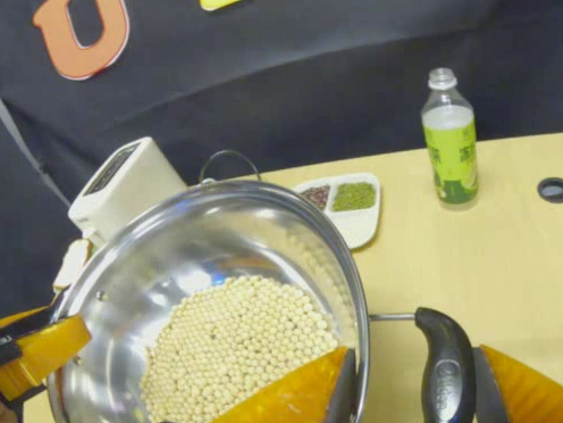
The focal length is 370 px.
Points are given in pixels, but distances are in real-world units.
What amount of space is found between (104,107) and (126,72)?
12.4 cm

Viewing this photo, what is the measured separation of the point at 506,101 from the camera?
0.591 metres

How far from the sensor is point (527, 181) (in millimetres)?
450

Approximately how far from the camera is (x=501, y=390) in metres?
0.090

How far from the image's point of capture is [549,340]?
0.912ft

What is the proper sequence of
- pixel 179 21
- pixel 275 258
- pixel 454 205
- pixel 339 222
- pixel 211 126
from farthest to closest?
1. pixel 211 126
2. pixel 179 21
3. pixel 339 222
4. pixel 454 205
5. pixel 275 258

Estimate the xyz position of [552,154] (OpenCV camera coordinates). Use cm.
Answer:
(43.0, -11.1, 46.7)

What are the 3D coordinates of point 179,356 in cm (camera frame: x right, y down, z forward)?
(-9.3, 13.0, 27.4)

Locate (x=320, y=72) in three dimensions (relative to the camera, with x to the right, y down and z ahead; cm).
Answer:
(6.1, -30.9, 67.6)

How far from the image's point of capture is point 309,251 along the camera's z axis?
0.247m

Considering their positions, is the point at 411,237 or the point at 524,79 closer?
the point at 411,237

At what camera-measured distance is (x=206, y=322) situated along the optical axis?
0.940ft

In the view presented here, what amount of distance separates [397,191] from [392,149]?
0.242 m

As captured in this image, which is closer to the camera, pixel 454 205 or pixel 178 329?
pixel 178 329

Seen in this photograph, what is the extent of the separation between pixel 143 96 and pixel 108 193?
342 millimetres

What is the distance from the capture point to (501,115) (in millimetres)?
617

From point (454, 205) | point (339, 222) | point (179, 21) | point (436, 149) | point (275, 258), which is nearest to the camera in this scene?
point (275, 258)

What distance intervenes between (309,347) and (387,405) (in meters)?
0.172

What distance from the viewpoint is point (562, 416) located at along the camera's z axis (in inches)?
2.58

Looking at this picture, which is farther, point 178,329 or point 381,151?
point 381,151

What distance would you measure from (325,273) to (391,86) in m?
0.555

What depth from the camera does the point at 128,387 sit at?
0.264m

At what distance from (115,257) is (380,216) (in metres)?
0.374
